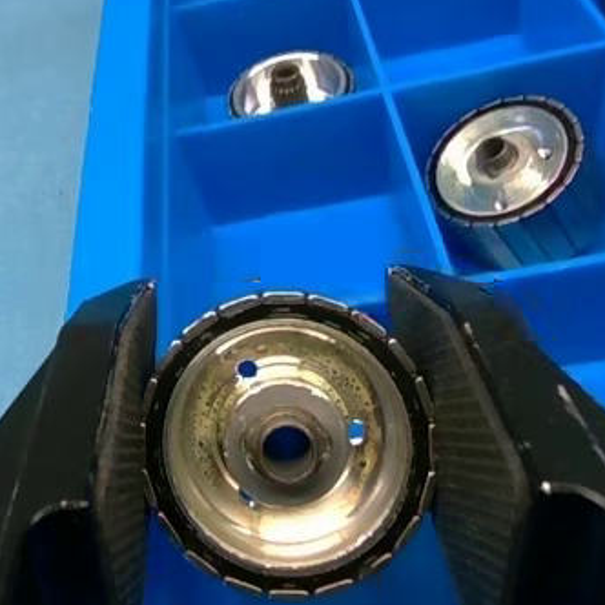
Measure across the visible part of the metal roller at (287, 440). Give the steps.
True size ≈ 3.7 cm
Opposite edges: (282, 293), (293, 597)
Apparent size = √((293 − 282)² + (597 − 293)²) = 304 px
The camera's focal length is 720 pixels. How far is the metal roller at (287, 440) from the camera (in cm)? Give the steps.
Distance = focal length × true size ÷ apparent size = 720 × 3.7 ÷ 304 = 8.8 cm
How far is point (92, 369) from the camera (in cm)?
8.0
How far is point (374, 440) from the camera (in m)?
0.090
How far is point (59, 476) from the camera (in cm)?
6.5
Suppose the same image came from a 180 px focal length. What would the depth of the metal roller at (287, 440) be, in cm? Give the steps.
Distance = focal length × true size ÷ apparent size = 180 × 3.7 ÷ 304 = 2.2 cm
